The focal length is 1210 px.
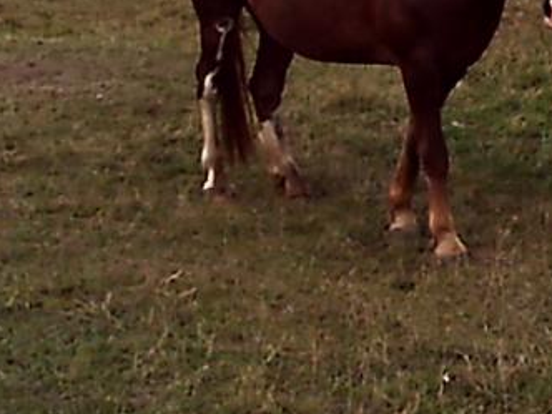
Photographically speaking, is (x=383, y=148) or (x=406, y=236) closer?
(x=406, y=236)

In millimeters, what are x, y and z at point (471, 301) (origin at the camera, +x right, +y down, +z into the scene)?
(859, 416, 5316)

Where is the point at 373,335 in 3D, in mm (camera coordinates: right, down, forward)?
(397, 518, 4953)

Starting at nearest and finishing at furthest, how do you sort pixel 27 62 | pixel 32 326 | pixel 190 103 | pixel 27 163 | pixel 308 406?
pixel 308 406 → pixel 32 326 → pixel 27 163 → pixel 190 103 → pixel 27 62

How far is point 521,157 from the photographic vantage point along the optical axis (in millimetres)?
7445

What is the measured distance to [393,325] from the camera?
5.06m

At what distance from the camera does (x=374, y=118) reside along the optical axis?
27.6 ft

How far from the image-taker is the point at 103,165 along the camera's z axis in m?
7.41

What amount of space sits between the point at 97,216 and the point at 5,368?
5.99ft

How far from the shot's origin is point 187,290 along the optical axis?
17.9 feet

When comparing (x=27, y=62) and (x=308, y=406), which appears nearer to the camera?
(x=308, y=406)

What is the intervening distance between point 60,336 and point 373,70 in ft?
17.7

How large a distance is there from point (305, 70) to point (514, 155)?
2919mm

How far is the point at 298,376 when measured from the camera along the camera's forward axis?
15.1 feet

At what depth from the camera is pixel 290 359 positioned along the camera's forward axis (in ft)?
15.5

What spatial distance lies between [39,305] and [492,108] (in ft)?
13.8

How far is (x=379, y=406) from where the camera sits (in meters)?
4.33

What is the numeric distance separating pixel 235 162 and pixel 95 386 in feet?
9.50

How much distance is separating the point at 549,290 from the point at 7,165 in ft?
11.6

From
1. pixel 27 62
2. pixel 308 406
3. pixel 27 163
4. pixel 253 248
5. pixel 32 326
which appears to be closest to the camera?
pixel 308 406

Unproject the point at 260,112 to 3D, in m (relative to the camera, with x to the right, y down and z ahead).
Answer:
(-0.09, -0.56, 7.16)

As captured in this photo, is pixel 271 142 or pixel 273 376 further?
pixel 271 142

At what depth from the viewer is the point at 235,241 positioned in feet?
20.3
